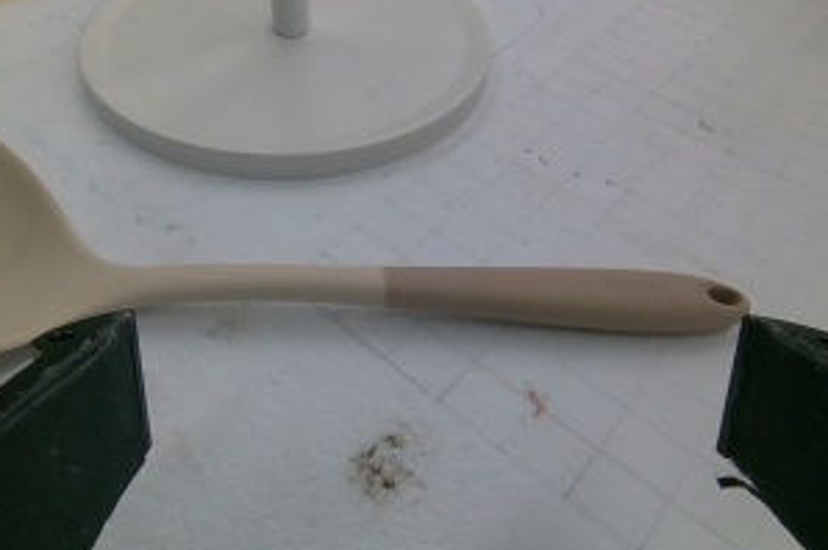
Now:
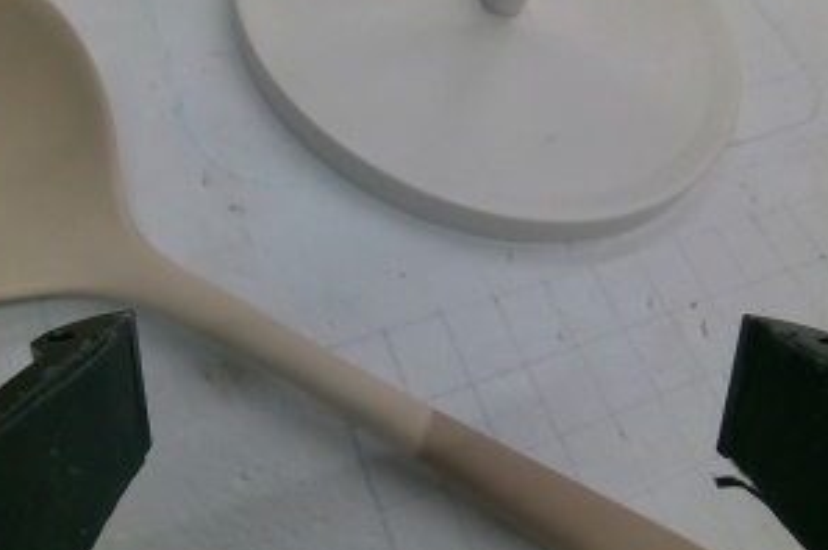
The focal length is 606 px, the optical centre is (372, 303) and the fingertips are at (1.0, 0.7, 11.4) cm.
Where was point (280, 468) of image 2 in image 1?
[297, 366]
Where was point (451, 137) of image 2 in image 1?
[302, 118]
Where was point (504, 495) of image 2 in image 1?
[461, 297]
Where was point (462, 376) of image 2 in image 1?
[394, 255]
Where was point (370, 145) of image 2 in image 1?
[249, 144]
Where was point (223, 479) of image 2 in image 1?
[257, 390]
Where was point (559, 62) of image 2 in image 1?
[351, 48]
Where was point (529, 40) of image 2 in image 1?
[322, 44]
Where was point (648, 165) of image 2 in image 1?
[446, 81]
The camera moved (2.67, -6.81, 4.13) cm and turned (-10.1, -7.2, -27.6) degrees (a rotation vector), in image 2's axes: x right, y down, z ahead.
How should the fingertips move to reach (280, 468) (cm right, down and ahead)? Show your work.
Match in image 1: (297, 366)
Lens distortion: small
With the camera's turn undone = (297, 366) rotated by (10.1, 7.2, 27.6) degrees = (376, 239)
Shift in y = 239 - 468 = -229 px
Pixels from centre = 239 - 303 = -64 px
Depth = (focal length * move down - pixels from centre * move ahead) / shift = (606 * (-6.81) - (-64) * 4.13) / (-229) = (-4126.86 - (-264.32)) / (-229) = -3862.54 / (-229) = 16.9 cm
Right of the camera = (x - centre x) * depth / focal length = (280 - 372) * 16.9 / 606 = -2.6 cm
Down from the camera = (y - centre y) * depth / focal length = (468 - 303) * 16.9 / 606 = 4.6 cm
From the fingertips = (right, down, depth) - fingertips = (-2.6, 4.6, 16.9) - (1.0, 0.7, 11.4) = (-3.6, 3.9, 5.5) cm
If I closed now, would that point be between the fingertips? no
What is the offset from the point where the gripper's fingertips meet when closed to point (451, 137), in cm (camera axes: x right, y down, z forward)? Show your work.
Match in image 1: (302, 118)
Lens distortion: small
With the camera's turn undone = (302, 118) rotated by (10.1, 7.2, 27.6) degrees = (501, 3)
Shift in y = 3 - 137 = -134 px
Pixels from centre = 3 - 303 = -300 px
Depth = (focal length * move down - pixels from centre * move ahead) / shift = (606 * (-6.81) - (-300) * 4.13) / (-134) = (-4126.86 - (-1239)) / (-134) = -2887.86 / (-134) = 21.6 cm
Right of the camera = (x - centre x) * depth / focal length = (451 - 372) * 21.6 / 606 = 2.8 cm
Down from the camera = (y - centre y) * depth / focal length = (137 - 303) * 21.6 / 606 = -5.9 cm
From the fingertips = (right, down, depth) - fingertips = (2.8, -5.9, 21.6) - (1.0, 0.7, 11.4) = (1.8, -6.6, 10.2) cm
If I closed now, would that point be between the fingertips? no
